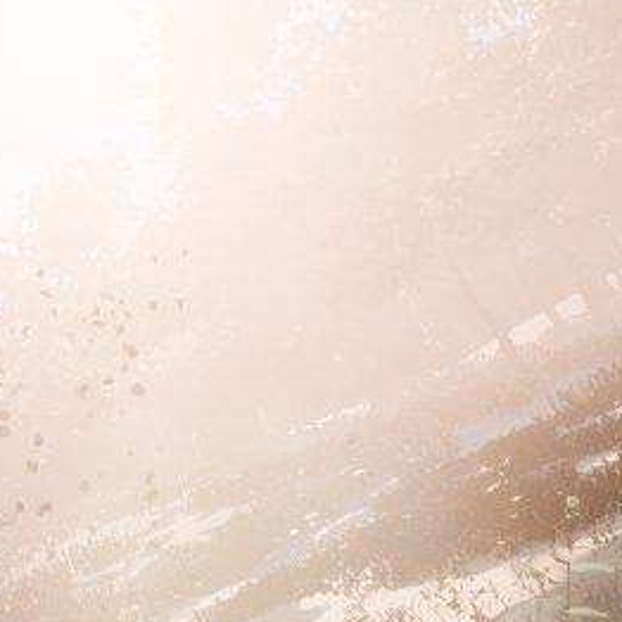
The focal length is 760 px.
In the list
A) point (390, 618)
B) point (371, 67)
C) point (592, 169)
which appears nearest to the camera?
point (390, 618)

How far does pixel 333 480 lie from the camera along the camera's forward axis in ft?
141

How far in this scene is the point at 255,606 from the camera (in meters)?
19.1

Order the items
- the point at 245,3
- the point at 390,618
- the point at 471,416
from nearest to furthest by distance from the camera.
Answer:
the point at 390,618
the point at 471,416
the point at 245,3

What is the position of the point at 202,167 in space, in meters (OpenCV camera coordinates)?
(-8.38, -10.71, 56.27)

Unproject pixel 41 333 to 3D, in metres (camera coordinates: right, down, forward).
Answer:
(-22.55, 1.83, 59.96)

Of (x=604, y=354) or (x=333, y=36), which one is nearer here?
(x=604, y=354)

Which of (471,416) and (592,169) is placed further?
(592,169)

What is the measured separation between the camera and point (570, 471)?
699 inches

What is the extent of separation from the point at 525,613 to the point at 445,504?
10.8 meters

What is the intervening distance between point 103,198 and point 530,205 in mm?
31323

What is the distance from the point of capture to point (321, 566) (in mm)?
21103

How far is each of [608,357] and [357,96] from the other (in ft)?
97.7

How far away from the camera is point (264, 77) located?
64.1 metres

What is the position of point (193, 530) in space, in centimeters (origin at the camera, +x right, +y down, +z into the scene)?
(-663, 1198, 4094)

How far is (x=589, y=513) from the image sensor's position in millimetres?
14195

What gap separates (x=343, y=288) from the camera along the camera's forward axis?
188 feet

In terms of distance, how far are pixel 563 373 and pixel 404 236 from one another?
41.4 ft

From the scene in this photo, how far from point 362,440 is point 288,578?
1218 inches

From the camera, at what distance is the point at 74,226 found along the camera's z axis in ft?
196

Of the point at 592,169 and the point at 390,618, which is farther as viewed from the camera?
the point at 592,169

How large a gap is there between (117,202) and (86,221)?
2.85 meters
